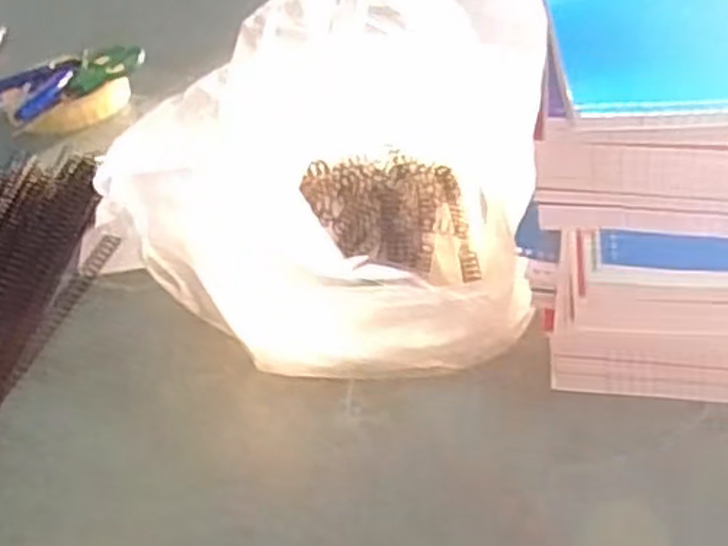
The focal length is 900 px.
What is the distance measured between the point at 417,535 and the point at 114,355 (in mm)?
245

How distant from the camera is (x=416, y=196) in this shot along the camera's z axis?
0.65 meters

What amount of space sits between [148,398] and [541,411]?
235 mm

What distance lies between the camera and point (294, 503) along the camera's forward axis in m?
0.47

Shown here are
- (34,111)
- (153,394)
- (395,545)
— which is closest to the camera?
(395,545)

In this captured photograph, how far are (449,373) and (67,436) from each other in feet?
0.74

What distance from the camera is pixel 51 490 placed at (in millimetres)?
488

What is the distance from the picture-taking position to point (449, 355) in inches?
20.01

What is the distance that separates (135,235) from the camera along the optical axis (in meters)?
0.55

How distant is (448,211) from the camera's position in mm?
634

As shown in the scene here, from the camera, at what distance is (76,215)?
65.8 cm

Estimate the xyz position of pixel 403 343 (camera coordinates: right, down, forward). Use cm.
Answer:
(2.2, 3.9, 50.2)

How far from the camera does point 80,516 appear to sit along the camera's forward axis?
0.47m

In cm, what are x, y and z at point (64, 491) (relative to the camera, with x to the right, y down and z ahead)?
(-16.4, 11.9, 48.7)

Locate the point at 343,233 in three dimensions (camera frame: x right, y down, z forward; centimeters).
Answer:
(-1.4, -2.8, 62.0)

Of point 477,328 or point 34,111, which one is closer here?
point 477,328

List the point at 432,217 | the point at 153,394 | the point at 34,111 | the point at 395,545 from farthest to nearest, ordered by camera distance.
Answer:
the point at 34,111 → the point at 432,217 → the point at 153,394 → the point at 395,545

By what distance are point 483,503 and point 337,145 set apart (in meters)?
0.31

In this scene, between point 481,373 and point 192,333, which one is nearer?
point 481,373

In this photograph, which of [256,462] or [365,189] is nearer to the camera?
[256,462]

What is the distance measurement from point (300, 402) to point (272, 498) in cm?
6.8

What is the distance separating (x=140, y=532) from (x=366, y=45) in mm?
388

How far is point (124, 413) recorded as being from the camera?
537 millimetres
